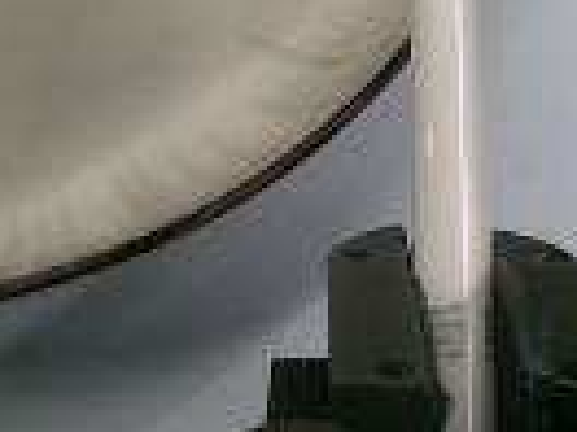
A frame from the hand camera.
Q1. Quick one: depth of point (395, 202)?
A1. Approx. 0.151 meters.

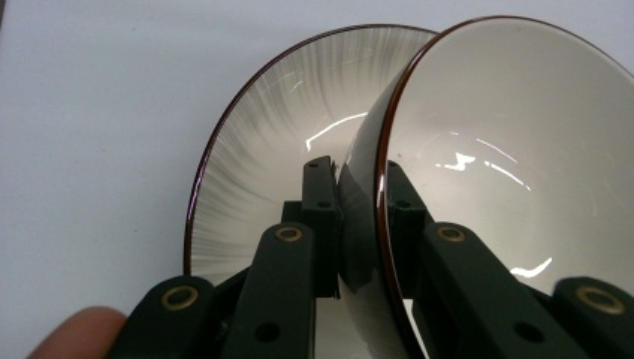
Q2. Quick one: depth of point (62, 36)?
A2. Approx. 0.126 meters.

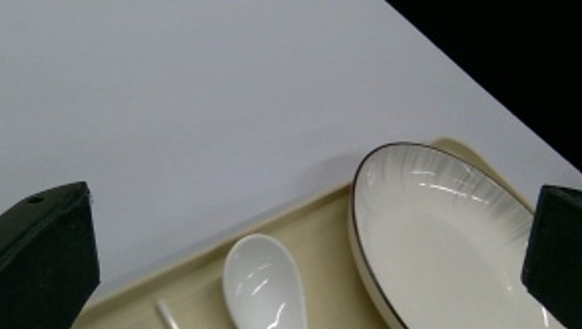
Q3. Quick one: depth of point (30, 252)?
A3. Approx. 0.063 meters.

